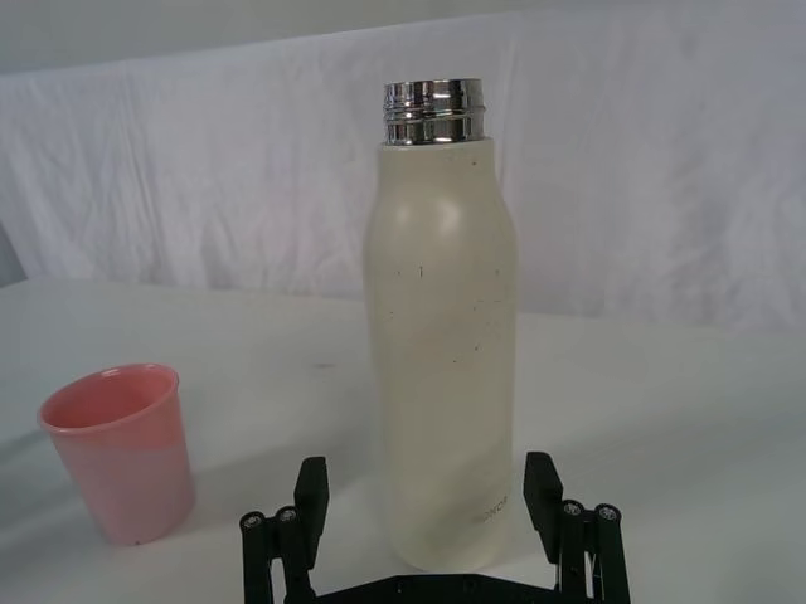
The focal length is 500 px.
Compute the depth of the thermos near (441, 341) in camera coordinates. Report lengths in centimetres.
Close to 19.1 centimetres.
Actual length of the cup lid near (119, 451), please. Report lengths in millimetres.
My estimate is 99 millimetres.
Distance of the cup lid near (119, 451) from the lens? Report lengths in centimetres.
Looks like 24.7 centimetres.
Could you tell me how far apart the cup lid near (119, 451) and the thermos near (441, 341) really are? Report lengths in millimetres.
About 178 millimetres, straight-line.
